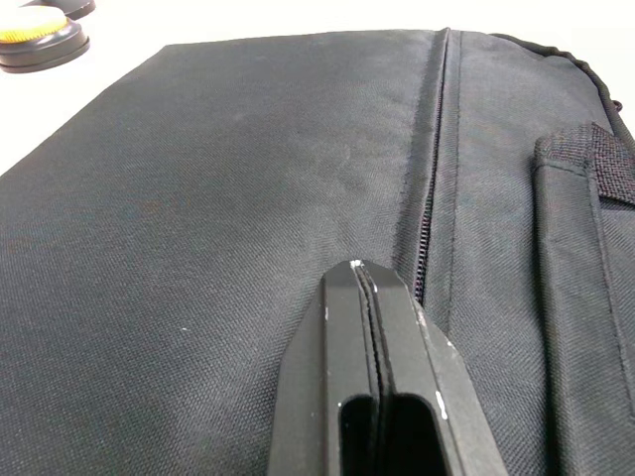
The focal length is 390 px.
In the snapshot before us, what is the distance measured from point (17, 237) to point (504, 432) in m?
0.15

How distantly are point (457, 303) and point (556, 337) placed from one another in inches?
0.92

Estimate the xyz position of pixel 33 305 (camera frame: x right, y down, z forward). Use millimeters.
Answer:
(-76, 18, 102)

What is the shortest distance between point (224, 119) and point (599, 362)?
0.504ft

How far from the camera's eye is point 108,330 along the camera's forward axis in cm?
9.4

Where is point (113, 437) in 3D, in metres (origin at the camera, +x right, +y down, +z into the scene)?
(-0.041, 0.040, 0.077)

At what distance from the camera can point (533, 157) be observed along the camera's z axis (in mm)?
143

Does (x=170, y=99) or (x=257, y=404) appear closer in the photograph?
(x=257, y=404)

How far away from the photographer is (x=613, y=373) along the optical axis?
86mm

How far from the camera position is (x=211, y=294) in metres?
0.10

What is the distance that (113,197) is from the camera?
134 millimetres

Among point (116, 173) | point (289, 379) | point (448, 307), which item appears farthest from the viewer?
point (116, 173)

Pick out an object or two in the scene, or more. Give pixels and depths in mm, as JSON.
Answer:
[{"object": "pocket zipper", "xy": [429, 198], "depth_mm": 118}]

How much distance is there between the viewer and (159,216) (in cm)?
12.4

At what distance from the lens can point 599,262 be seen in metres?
0.10

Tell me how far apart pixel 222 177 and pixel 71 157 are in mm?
72

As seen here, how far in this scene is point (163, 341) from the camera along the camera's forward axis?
90mm

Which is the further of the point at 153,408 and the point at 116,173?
the point at 116,173
